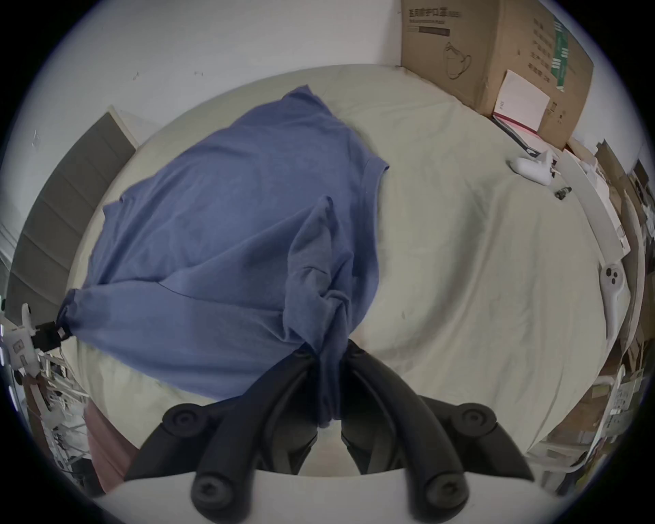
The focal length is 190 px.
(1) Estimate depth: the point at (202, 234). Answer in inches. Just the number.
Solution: 7.3
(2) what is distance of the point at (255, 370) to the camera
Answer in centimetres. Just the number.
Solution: 12.3
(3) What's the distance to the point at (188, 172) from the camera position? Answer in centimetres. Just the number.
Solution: 24.0
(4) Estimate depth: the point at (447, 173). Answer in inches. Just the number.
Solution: 7.2
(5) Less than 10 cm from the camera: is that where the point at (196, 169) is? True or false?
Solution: false
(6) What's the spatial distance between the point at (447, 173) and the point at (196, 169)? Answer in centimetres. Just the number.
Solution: 35.3
